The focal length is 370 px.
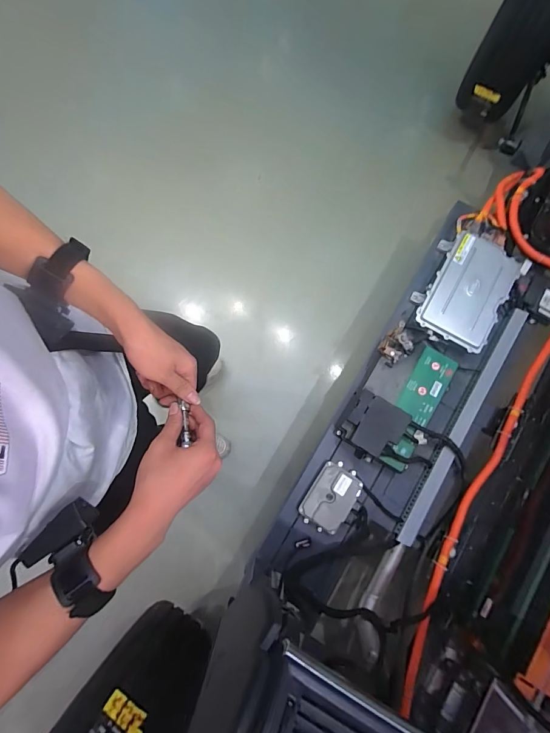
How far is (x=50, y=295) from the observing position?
0.378 metres

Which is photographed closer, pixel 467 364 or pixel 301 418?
pixel 467 364

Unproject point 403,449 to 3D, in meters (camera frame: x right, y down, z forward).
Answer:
(0.342, 0.221, 0.977)

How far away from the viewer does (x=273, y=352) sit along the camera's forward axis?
5.048 feet

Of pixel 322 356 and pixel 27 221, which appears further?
pixel 322 356

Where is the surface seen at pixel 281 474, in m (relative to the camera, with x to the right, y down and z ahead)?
(0.026, 0.402, 1.362)

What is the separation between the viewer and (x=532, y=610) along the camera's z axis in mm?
812

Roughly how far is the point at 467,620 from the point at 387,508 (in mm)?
289

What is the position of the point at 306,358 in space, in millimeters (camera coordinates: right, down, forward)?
(132, -34, 1518)

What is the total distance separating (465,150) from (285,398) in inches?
51.25

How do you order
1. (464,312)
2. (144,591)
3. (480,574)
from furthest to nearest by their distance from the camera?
(144,591) > (464,312) > (480,574)

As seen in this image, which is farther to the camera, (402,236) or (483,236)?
(402,236)

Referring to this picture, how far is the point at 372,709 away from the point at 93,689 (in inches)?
25.73

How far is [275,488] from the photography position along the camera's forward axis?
1.358 meters

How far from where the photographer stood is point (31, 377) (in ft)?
1.007

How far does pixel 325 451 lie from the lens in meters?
1.037

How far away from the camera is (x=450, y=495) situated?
1.011 m

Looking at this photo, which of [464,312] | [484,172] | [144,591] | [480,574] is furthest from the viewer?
[484,172]

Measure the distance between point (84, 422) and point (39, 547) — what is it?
0.427 feet

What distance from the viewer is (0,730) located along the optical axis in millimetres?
1075

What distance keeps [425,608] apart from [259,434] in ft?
2.341

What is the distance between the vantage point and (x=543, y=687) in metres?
0.683

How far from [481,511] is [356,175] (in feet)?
5.683
